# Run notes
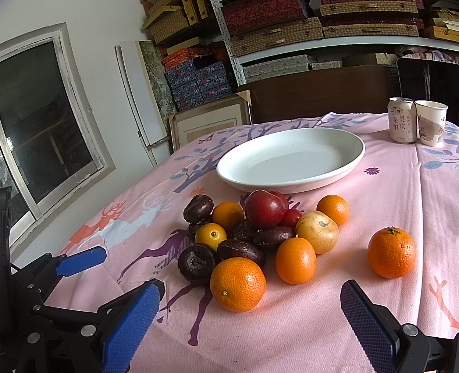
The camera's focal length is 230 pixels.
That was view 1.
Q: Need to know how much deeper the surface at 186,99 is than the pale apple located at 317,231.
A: 145.2 cm.
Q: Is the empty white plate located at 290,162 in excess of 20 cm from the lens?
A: Yes.
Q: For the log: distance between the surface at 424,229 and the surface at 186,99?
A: 172.2 cm.
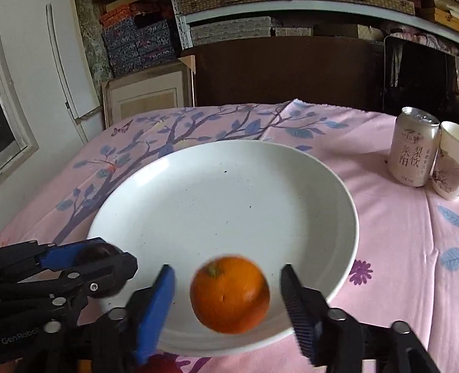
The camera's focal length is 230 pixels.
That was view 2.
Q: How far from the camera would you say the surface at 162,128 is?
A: 46.9 cm.
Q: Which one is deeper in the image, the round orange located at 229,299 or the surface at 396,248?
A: The surface at 396,248.
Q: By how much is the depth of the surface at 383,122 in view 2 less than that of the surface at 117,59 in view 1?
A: 91.5 cm.
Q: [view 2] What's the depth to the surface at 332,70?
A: 83.1 cm.
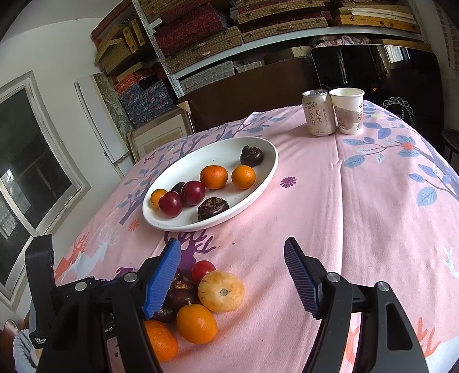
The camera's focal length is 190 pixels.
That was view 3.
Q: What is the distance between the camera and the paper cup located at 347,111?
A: 27.4 cm.
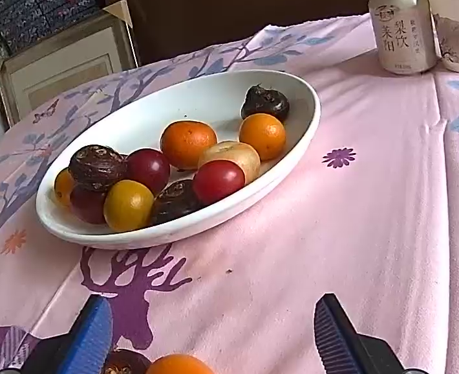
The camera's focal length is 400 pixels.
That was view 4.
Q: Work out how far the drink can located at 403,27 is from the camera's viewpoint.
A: 34.2 cm.
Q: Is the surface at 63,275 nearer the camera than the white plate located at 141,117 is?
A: Yes.
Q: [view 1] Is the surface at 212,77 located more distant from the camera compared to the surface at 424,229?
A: Yes.
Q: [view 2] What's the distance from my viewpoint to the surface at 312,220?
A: 21.1 cm.
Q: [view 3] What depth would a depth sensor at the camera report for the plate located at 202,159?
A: 42.8 cm.
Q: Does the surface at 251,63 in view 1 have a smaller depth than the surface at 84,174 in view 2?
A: No.
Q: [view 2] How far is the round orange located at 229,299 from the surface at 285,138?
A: 30.2 cm.
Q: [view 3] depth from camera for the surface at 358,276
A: 12.3 cm.
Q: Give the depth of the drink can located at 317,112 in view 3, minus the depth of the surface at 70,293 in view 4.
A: 4.9 cm.
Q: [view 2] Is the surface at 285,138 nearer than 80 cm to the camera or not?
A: Yes.
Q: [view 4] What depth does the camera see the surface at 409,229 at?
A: 21.6 cm.
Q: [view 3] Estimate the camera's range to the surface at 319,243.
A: 17.4 cm.
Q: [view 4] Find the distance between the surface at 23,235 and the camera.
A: 34.8 cm.
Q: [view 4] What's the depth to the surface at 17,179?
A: 47.2 cm.
